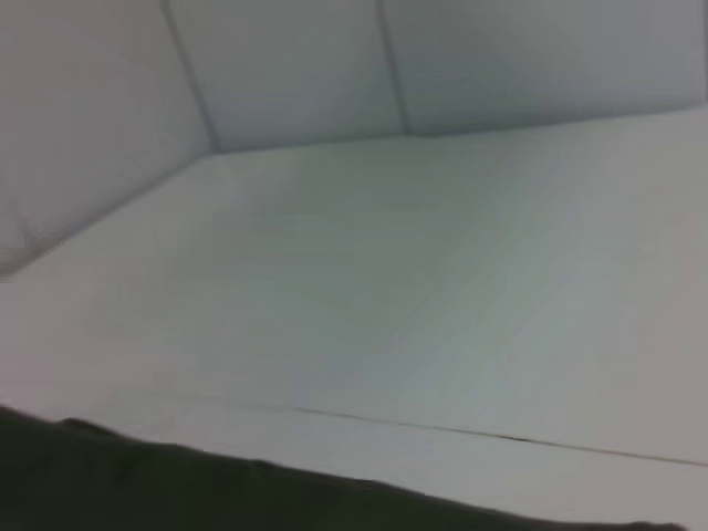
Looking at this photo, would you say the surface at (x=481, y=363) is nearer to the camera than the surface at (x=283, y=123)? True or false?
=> True.
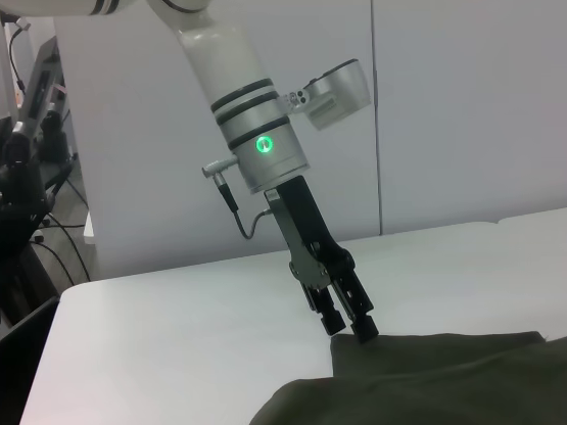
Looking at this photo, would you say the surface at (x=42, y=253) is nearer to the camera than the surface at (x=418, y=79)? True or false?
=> False.
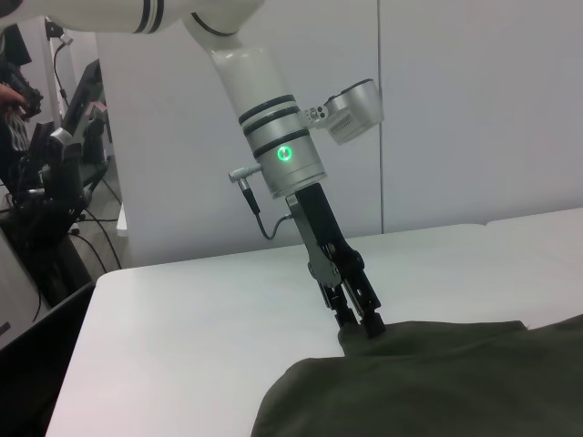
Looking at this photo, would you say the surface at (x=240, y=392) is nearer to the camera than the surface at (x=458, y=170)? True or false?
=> True.
